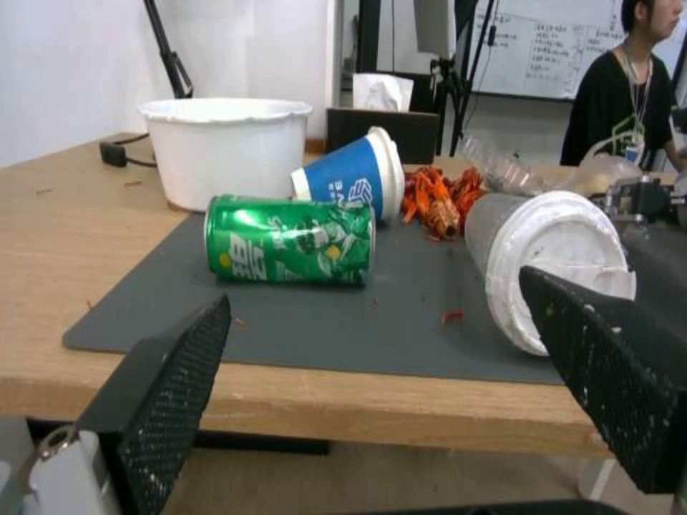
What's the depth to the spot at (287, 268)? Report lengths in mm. I'd say 295 millimetres.
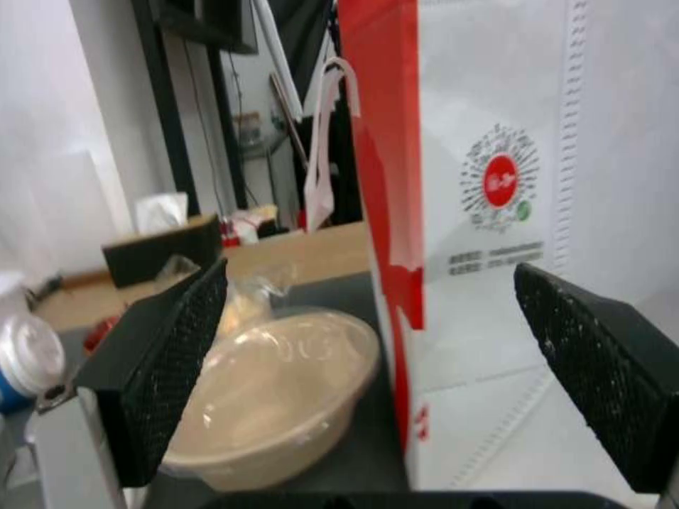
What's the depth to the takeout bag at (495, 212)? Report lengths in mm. I'd say 196 millimetres.
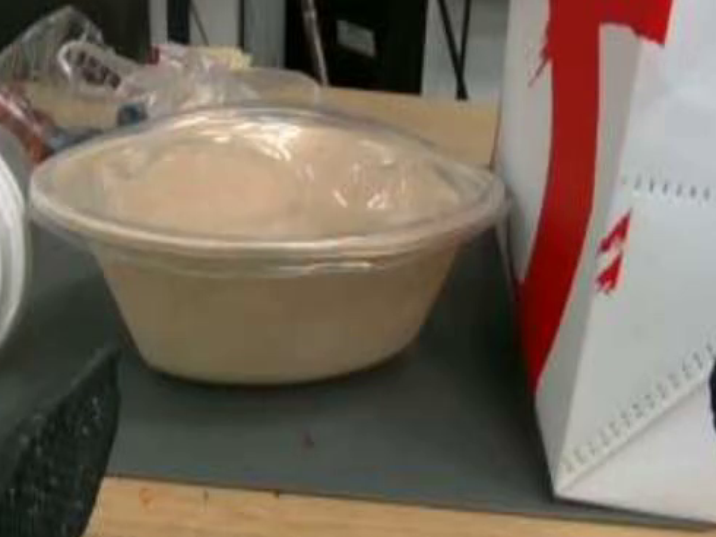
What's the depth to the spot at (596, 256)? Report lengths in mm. I'd say 254 millimetres.
